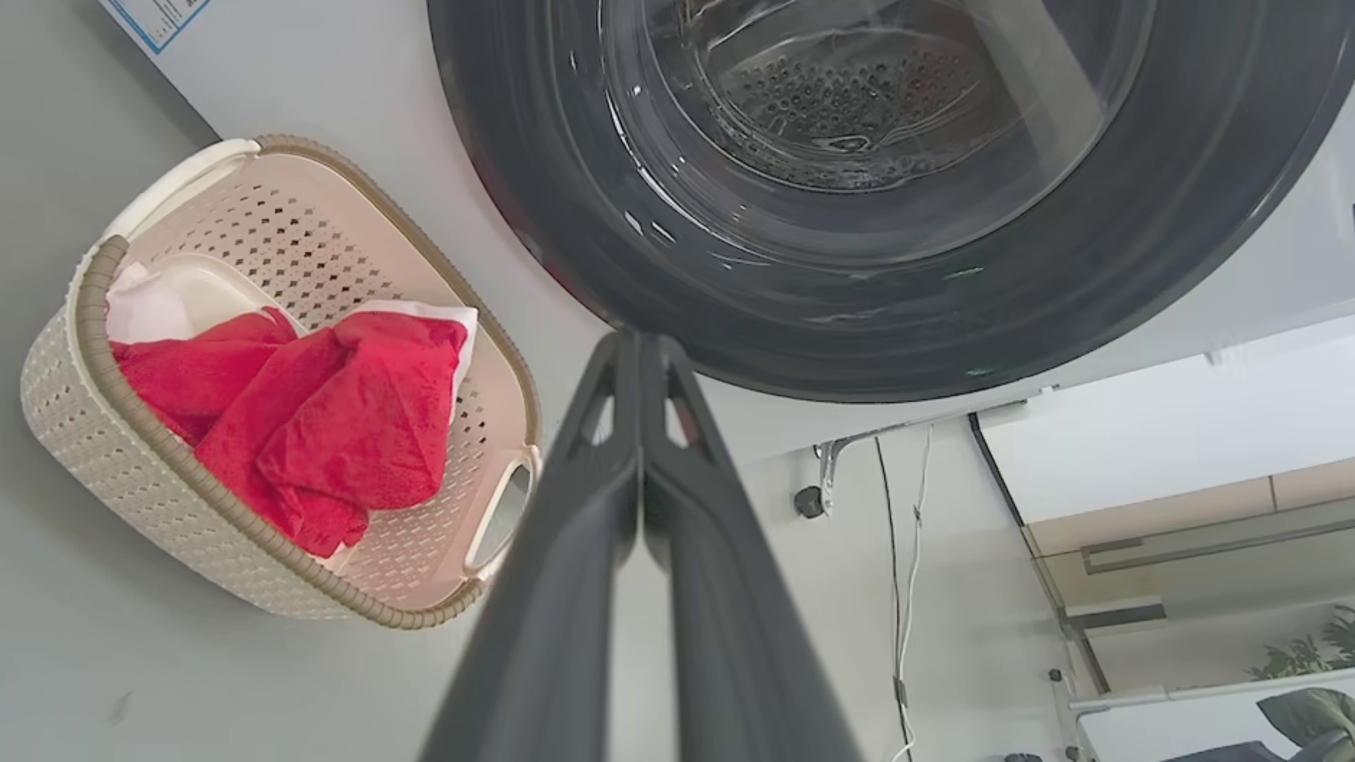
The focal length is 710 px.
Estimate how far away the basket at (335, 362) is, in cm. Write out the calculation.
Real span ≈ 23.8 cm
Edges: (175, 554), (432, 246)
Span in the image = √((432 − 175)² + (554 − 246)²) = 401 px
Distance = focal length × real span ÷ span in the image = 710 × 23.8 ÷ 401 = 42.1 cm
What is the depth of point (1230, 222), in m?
0.36
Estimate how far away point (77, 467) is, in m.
0.35
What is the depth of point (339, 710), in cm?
47.3
